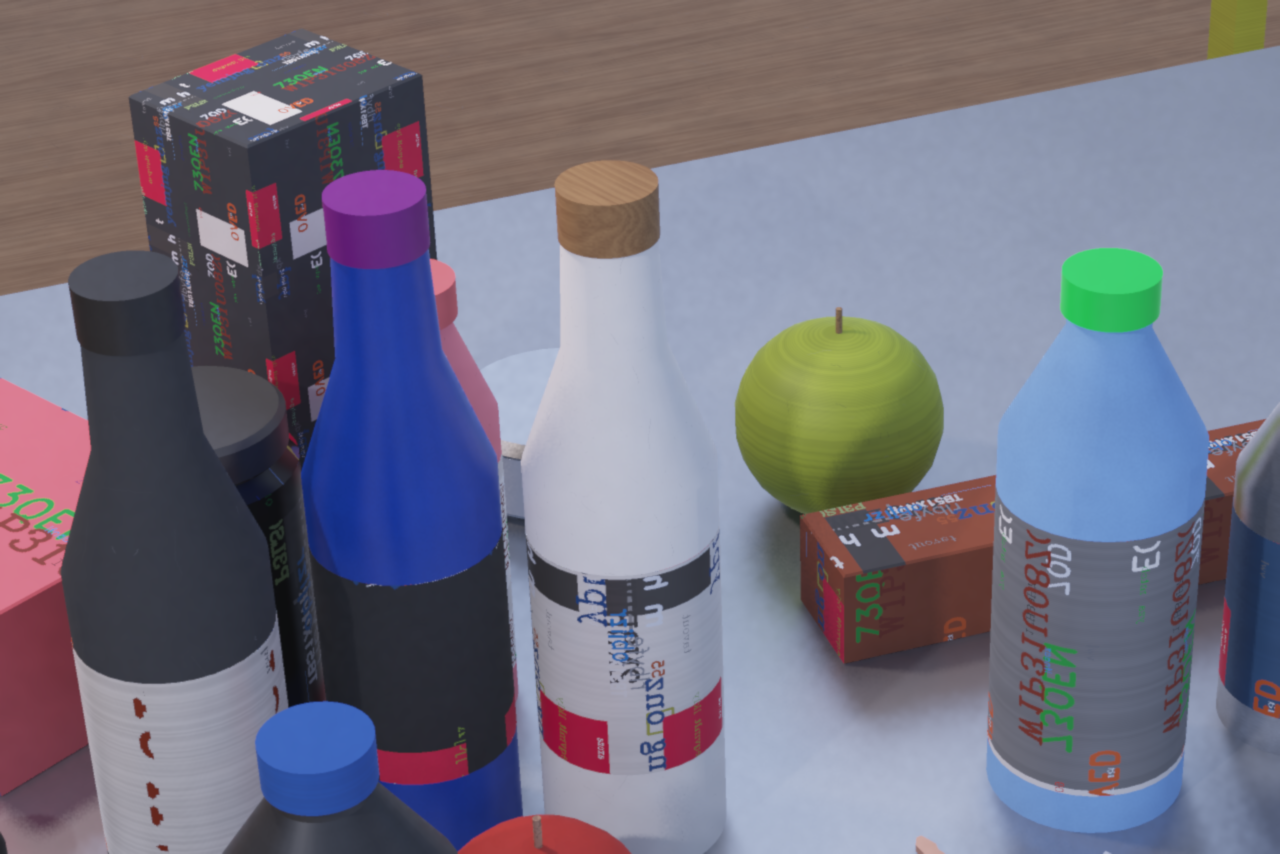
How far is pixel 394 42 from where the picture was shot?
3430mm

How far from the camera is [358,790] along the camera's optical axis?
69.5 centimetres

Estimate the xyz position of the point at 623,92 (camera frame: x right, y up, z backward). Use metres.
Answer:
(-0.019, 0.392, -3.276)

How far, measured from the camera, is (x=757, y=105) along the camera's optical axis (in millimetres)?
3231

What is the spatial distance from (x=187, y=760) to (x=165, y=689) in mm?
26

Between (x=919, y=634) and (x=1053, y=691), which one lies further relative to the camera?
(x=919, y=634)

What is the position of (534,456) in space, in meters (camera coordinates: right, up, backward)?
(-0.032, -0.009, -0.839)

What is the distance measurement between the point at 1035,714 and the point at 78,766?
0.326m

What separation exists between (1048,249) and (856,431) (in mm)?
268

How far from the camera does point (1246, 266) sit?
124.0 cm

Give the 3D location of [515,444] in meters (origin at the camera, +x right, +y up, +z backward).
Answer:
(-0.047, -0.007, -1.063)

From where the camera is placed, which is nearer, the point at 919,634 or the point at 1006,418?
the point at 1006,418

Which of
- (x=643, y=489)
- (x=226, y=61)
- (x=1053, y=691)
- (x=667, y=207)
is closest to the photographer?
(x=643, y=489)

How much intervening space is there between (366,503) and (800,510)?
0.274 meters

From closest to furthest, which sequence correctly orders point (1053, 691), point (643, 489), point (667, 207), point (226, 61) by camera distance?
point (643, 489), point (1053, 691), point (226, 61), point (667, 207)

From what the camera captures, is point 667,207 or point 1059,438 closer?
point 1059,438

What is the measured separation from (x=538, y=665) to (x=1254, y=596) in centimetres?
23.7

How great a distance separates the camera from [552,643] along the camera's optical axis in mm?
863

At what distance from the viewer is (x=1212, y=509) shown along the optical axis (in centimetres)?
100.9

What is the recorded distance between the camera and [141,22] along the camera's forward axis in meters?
3.515

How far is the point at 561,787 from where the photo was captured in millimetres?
891

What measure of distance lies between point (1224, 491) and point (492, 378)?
0.950ft

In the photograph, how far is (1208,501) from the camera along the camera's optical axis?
1.007 meters
